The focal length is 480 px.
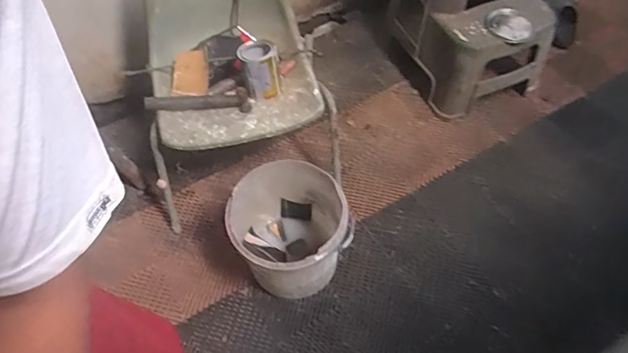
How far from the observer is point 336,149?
1.443 m

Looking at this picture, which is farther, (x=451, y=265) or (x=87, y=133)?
(x=451, y=265)

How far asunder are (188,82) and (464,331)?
1.025 metres

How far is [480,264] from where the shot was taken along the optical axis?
144.1 cm

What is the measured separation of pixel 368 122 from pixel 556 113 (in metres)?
0.707

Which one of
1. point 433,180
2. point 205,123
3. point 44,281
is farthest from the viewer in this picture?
point 433,180

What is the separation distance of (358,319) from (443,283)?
0.896 feet

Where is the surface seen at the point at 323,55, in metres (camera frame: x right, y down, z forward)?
(0.037, -0.477, 1.910)

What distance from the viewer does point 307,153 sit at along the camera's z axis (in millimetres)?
1665

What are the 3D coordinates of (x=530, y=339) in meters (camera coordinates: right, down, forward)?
(0.575, 0.434, 1.285)

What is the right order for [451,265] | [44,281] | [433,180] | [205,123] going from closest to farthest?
[44,281] < [205,123] < [451,265] < [433,180]

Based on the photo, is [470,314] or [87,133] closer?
[87,133]

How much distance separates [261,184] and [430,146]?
0.668 m

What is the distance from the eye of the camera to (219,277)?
1.445 metres

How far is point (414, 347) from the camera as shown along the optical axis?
1.322 meters

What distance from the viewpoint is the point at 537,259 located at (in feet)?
4.757

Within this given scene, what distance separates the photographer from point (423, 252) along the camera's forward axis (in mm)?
1467

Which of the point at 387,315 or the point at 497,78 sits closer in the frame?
the point at 387,315

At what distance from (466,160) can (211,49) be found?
2.963ft

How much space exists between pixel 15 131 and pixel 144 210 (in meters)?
1.354

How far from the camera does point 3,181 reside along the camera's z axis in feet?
0.859

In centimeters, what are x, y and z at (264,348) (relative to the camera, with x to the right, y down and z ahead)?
(-13.6, 47.6, 133.8)

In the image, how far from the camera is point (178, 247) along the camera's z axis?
1500 millimetres
